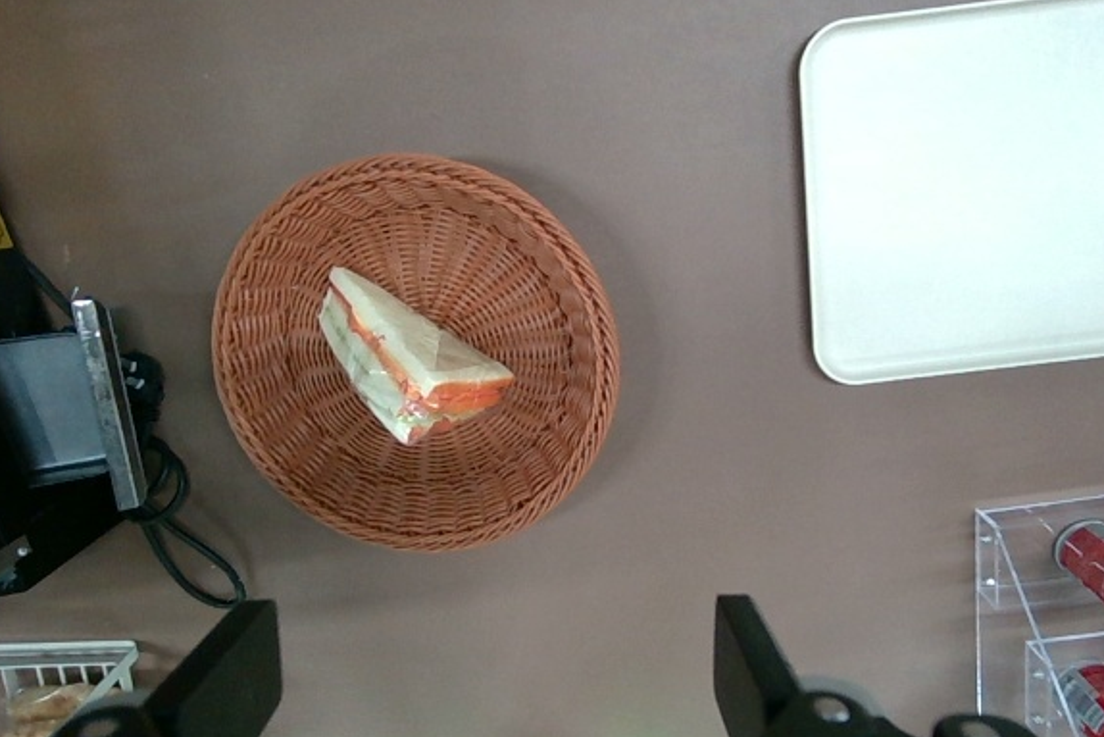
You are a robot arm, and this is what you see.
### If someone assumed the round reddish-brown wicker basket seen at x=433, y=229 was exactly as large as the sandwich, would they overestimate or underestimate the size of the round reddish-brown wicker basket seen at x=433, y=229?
underestimate

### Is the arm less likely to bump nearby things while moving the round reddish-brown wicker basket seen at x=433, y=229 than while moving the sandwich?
no

